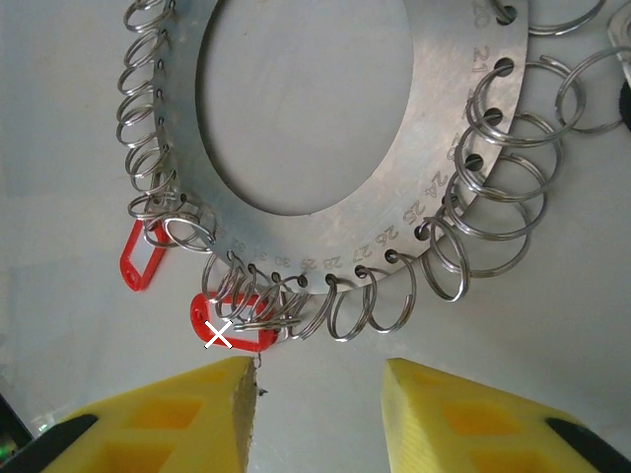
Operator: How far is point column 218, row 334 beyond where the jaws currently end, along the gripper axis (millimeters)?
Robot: 59 millimeters
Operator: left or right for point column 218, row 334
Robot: Left
